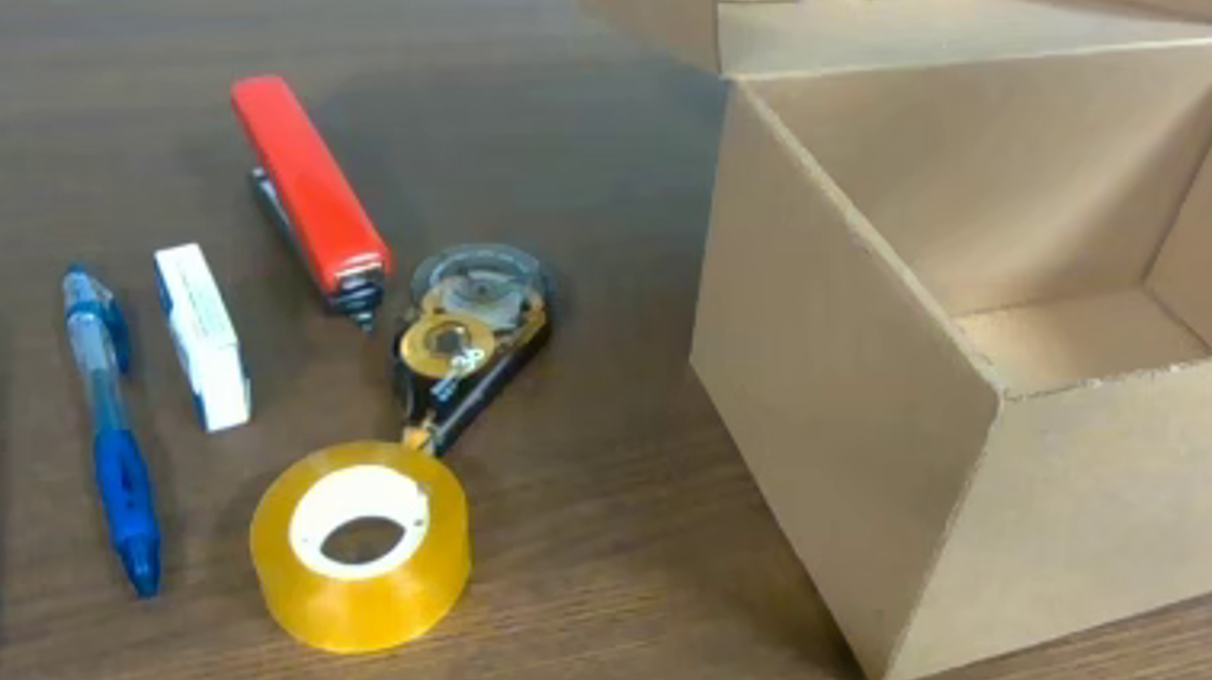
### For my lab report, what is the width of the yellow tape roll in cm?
5.3

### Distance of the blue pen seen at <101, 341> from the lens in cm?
31.4

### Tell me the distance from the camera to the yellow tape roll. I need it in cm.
25.1

